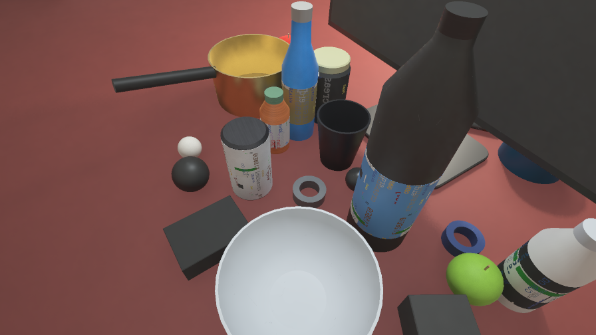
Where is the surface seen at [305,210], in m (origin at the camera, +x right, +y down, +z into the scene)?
(0.010, 0.055, 0.385)

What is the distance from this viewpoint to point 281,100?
482 millimetres

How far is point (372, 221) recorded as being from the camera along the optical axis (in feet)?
1.252

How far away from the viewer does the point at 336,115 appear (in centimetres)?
51.7

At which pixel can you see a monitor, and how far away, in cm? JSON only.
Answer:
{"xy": [513, 75], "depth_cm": 39.3}

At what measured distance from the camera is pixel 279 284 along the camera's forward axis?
1.287 ft

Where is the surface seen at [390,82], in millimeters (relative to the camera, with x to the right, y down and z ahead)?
(85, -79, 279)

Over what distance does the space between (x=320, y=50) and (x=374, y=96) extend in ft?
0.633

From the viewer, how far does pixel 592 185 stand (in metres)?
0.365

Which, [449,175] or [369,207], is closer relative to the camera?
[369,207]

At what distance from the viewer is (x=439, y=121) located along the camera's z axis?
25.2cm

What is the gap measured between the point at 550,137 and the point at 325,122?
0.305 metres

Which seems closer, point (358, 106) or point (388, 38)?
point (358, 106)

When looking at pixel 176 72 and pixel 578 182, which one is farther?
pixel 176 72

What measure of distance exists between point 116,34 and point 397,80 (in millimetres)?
868

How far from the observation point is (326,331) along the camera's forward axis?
0.353 meters

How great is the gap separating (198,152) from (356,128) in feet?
0.900

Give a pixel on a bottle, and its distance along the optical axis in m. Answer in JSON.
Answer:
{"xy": [418, 129], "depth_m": 0.260}

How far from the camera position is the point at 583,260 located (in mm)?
295

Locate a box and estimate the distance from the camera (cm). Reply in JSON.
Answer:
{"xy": [205, 236], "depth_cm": 40.3}

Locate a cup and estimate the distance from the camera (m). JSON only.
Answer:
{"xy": [338, 143], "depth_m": 0.464}
